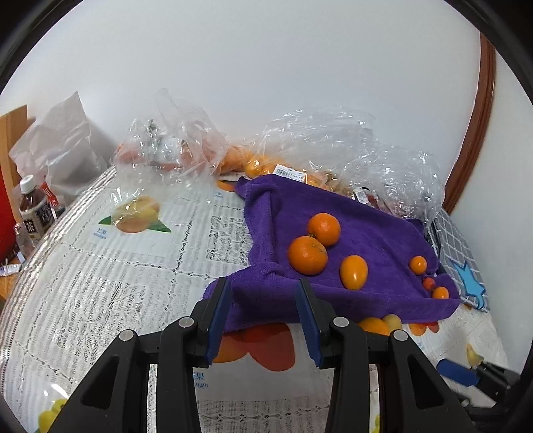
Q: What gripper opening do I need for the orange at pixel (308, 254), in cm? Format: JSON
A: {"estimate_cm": 4.2}
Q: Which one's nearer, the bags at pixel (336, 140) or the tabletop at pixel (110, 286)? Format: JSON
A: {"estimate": "tabletop"}
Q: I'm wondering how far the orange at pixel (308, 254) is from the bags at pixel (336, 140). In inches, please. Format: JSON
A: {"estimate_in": 12.4}
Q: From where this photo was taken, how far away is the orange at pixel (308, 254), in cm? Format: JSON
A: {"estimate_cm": 19.3}
